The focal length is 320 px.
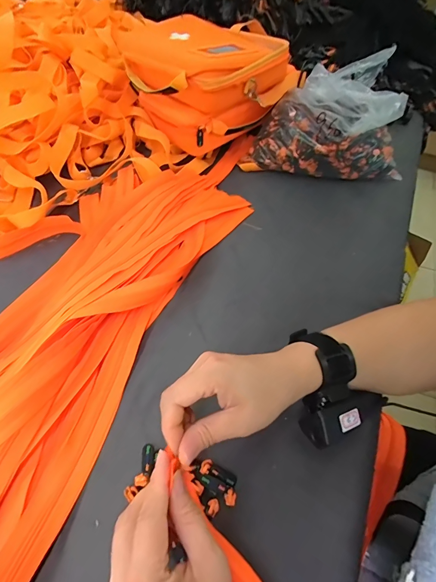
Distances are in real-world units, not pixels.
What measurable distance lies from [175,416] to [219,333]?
169 mm

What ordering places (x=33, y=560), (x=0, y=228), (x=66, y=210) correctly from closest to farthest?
(x=33, y=560), (x=0, y=228), (x=66, y=210)

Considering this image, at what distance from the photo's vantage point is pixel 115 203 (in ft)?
1.703

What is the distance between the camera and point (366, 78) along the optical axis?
1.783ft

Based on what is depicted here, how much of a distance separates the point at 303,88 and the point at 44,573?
0.648 metres

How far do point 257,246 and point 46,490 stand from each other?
0.384 meters

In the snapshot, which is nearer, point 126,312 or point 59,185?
point 126,312

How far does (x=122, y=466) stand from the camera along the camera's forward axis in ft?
1.069

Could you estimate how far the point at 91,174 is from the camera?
0.579 meters

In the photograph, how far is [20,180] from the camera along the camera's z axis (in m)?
0.524

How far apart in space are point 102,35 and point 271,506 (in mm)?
813

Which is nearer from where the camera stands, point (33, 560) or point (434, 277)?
point (33, 560)

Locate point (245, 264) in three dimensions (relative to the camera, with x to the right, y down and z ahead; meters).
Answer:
(0.040, -0.038, 0.472)

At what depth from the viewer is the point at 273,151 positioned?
0.540 meters

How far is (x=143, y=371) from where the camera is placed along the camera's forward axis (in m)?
0.377

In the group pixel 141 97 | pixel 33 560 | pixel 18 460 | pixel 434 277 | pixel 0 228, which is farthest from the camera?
pixel 434 277

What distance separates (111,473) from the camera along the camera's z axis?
0.323m

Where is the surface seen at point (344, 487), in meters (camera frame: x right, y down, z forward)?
(0.120, 0.187, 0.307)

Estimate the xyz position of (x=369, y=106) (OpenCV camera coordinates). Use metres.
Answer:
(0.205, -0.249, 0.436)

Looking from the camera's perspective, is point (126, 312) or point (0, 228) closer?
point (126, 312)

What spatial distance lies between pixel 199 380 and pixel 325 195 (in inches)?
16.45

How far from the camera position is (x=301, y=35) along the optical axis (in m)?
0.614

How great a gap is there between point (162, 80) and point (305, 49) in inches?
12.32
